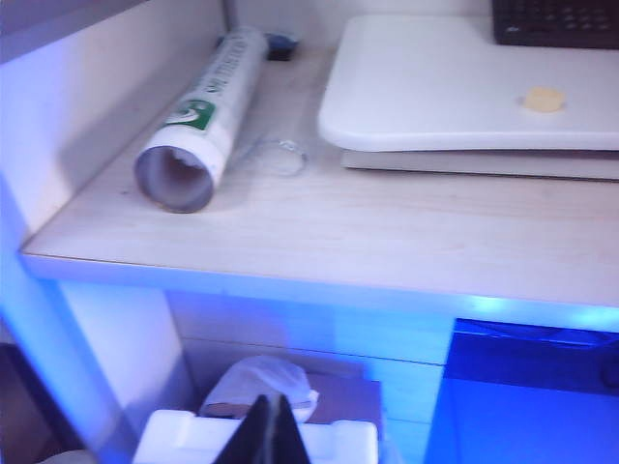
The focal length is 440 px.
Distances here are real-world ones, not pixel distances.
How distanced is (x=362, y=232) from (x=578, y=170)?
22.2cm

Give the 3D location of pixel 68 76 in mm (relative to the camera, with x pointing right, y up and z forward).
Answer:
(-233, 146, 412)

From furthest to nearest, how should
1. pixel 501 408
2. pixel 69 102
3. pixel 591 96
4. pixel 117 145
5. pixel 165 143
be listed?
pixel 501 408 > pixel 117 145 > pixel 591 96 > pixel 69 102 > pixel 165 143

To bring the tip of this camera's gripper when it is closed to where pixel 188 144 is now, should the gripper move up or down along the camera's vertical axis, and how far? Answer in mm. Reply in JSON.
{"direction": "up", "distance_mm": 114}

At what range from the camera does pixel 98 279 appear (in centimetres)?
36.4

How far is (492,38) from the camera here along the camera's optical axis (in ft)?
2.058

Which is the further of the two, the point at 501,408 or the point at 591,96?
the point at 501,408

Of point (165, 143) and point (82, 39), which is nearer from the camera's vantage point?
point (165, 143)

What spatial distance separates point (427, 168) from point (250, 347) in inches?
15.52

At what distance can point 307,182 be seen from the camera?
0.441 meters

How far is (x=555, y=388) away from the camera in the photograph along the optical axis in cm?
108.1

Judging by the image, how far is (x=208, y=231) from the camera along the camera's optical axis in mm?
380

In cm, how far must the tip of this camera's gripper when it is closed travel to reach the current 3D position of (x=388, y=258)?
26.1

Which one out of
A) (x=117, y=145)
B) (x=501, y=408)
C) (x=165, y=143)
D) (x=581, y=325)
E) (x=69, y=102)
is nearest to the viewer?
(x=581, y=325)

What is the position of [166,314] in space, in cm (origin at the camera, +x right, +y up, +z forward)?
(-22.1, -11.9, 64.4)

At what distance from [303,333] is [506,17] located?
530mm

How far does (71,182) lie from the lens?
42.4 centimetres

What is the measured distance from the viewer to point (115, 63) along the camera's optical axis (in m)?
0.486

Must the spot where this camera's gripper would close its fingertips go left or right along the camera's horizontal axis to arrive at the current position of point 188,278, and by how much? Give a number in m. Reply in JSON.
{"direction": "left", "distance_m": 0.093}

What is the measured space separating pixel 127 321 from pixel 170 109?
0.937 feet

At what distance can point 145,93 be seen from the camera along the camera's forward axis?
551mm

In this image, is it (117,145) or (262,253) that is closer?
(262,253)

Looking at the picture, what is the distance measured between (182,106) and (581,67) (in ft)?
1.516

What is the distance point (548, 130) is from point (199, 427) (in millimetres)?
517

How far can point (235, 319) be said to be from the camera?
635mm

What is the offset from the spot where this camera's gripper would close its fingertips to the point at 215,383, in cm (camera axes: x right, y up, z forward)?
(-16.3, -21.5, 64.7)

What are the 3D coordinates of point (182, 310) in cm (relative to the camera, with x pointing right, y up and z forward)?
(-19.7, -11.3, 64.1)
